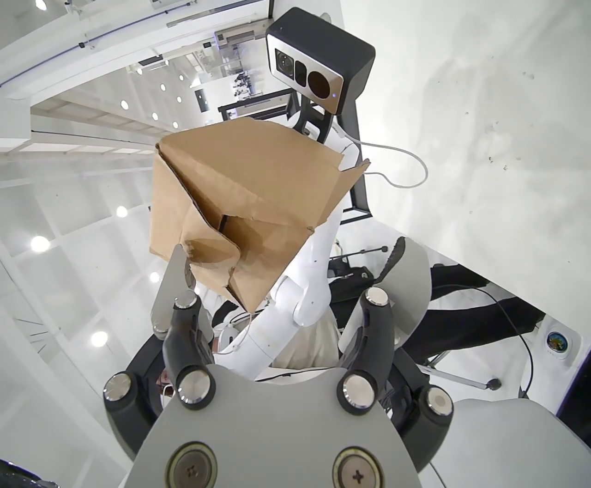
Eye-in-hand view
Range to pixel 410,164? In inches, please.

The distance between the lens and pixel 410,164 is 16 inches.

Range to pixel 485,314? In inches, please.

The distance between the lens and pixel 485,314 is 31 inches.

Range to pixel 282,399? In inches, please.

The distance between the lens and pixel 282,399 is 2 inches.

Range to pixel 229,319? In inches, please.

The distance between the lens and pixel 229,319 is 34 inches.

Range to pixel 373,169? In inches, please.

The distance between the lens and pixel 373,169 is 21 inches.

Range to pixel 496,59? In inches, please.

The distance between the lens and pixel 496,59 is 8 inches.

